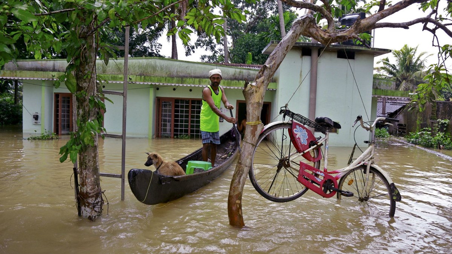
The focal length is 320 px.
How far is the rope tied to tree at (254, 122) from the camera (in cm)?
360.4
